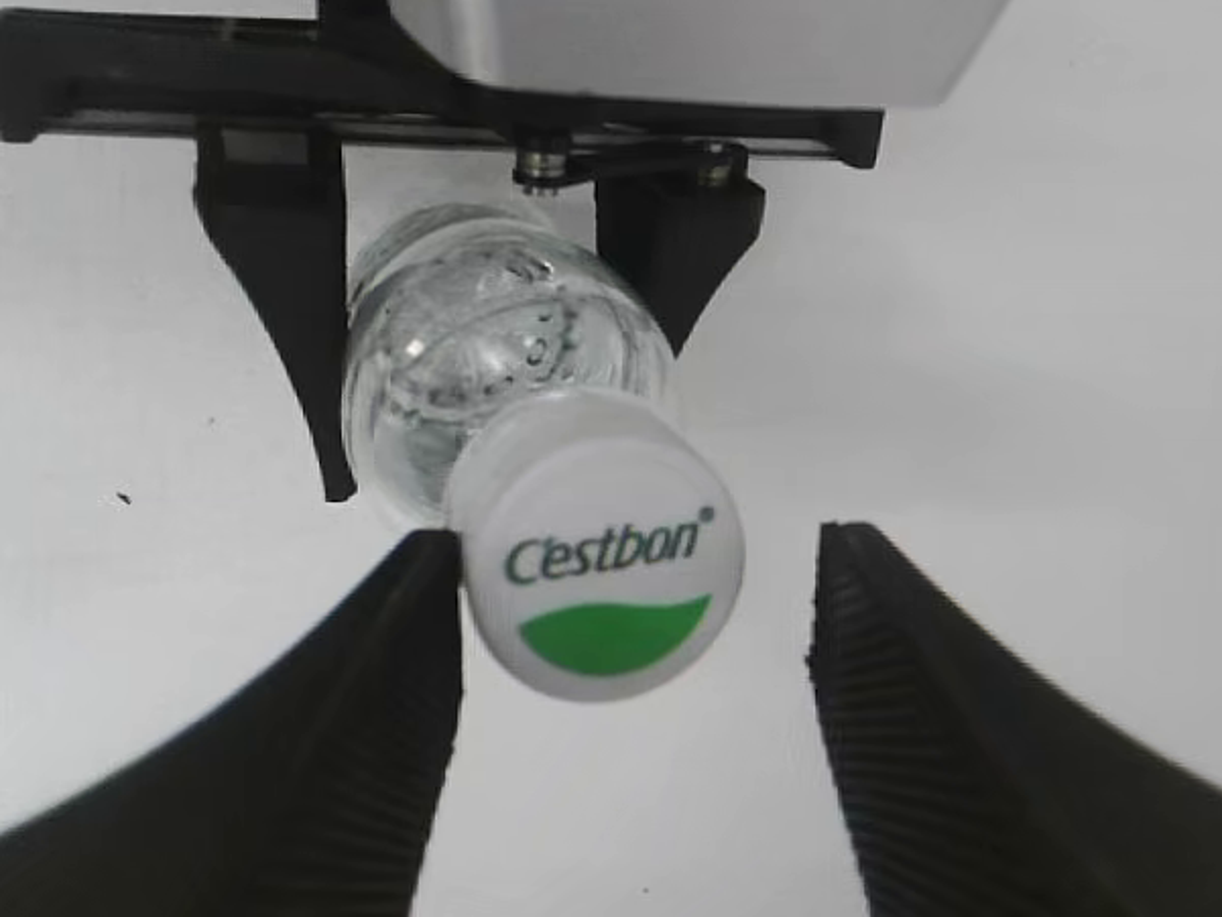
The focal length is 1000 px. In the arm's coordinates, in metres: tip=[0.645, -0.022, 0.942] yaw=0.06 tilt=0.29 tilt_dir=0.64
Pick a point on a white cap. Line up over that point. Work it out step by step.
White cap: pixel (602, 545)
Where the gripper would land: (646, 601)
Gap right in the picture ≈ -0.008 m
Gap up in the picture ≈ 0.015 m
Picture right, in the arm's axes = (cos(yaw), sin(yaw)) = (cos(0.06), sin(0.06)) = (0.998, 0.060)
Picture up, in the arm's axes = (-sin(yaw), cos(yaw)) = (-0.060, 0.998)
Move = gap right · picture right + gap up · picture up = -0.008 · (0.998, 0.060) + 0.015 · (-0.060, 0.998) = (-0.009, 0.014) m
Target = tip + move = (0.645, -0.022) + (-0.009, 0.014) = (0.636, -0.008) m
Length of the move = √((-0.009)² + 0.014²) = 0.017 m
Lined up before the move (within 0.02 m)? 0.017 < 0.02, so yes
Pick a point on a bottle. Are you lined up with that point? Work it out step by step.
Bottle: pixel (491, 377)
Where the gripper would land: (646, 601)
Gap right in the picture ≈ -0.013 m
Gap up in the picture ≈ 0.019 m
Picture right, in the arm's axes = (cos(yaw), sin(yaw)) = (cos(0.06), sin(0.06)) = (0.998, 0.060)
Picture up, in the arm's axes = (-sin(yaw), cos(yaw)) = (-0.060, 0.998)
Move = gap right · picture right + gap up · picture up = -0.013 · (0.998, 0.060) + 0.019 · (-0.060, 0.998) = (-0.014, 0.018) m
Target = tip + move = (0.645, -0.022) + (-0.014, 0.018) = (0.631, -0.004) m
Length of the move = √((-0.014)² + 0.018²) = 0.023 m
Lined up (within 0.02 m)? 0.023 ≥ 0.02, so no
